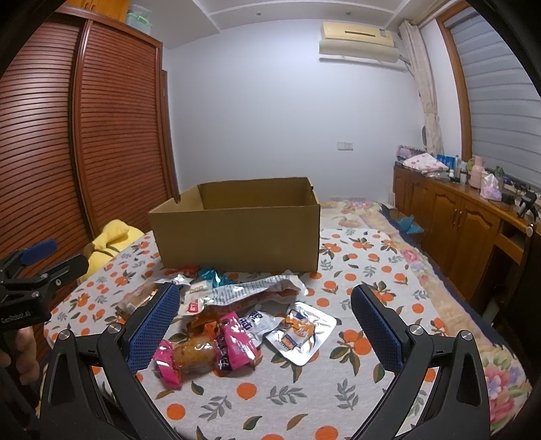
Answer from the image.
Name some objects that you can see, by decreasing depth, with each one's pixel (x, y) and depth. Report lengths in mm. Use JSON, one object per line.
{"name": "yellow plush toy", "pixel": [116, 235], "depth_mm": 660}
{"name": "cardboard box", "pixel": [271, 225], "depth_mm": 321}
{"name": "white snack packet", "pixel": [284, 288], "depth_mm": 266}
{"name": "white snack packet", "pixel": [257, 324], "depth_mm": 234}
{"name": "white snack packet", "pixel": [305, 328], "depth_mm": 225}
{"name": "pink snack package", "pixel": [235, 349], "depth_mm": 192}
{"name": "pink snack package", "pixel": [163, 356], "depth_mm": 175}

